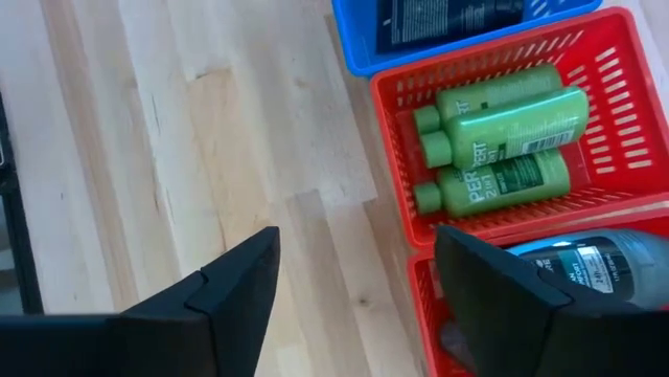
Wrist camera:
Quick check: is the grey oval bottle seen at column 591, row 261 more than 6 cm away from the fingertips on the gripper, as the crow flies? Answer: Yes.
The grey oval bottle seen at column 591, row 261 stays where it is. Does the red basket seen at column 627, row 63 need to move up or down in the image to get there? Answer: Down.
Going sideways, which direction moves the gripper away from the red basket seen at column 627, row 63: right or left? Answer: Left.
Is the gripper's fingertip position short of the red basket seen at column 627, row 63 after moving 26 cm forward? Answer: No.
